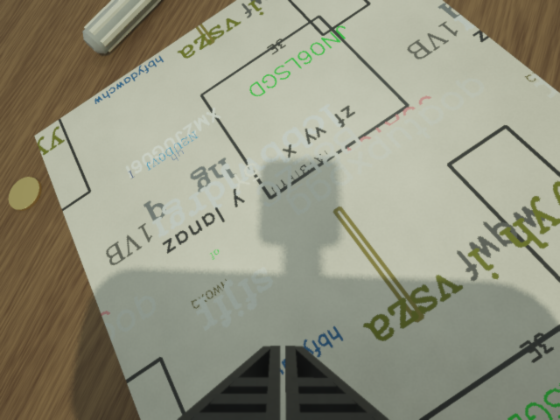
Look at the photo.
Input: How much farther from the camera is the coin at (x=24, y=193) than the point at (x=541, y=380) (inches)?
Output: 2.7 inches
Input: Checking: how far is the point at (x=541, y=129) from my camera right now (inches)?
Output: 5.5 inches
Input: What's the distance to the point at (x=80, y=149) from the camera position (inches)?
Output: 7.3 inches
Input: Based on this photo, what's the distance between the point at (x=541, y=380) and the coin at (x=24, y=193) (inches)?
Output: 9.3 inches
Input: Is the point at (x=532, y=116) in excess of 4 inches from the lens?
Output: yes
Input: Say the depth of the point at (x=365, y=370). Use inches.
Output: 5.0 inches
